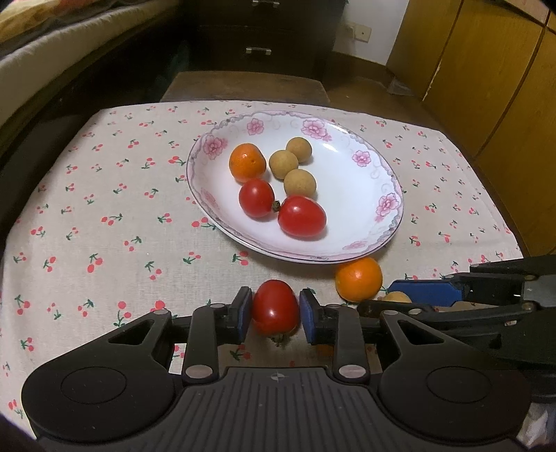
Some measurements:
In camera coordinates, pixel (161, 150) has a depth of 9.8 inches.
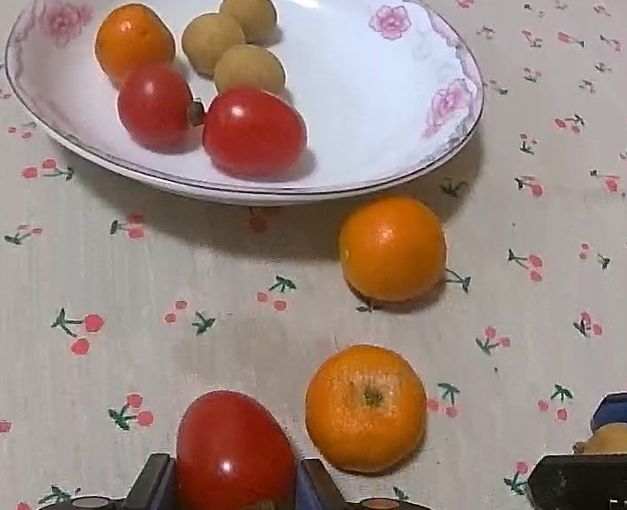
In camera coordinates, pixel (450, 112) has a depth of 9.8 inches.
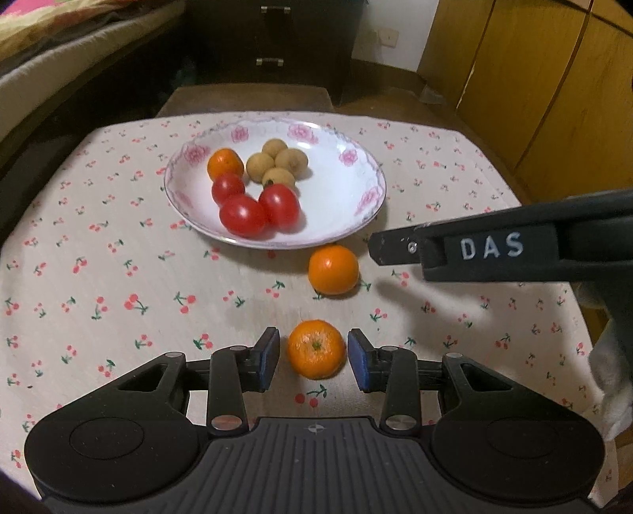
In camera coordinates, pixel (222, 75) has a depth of 32.8 inches.
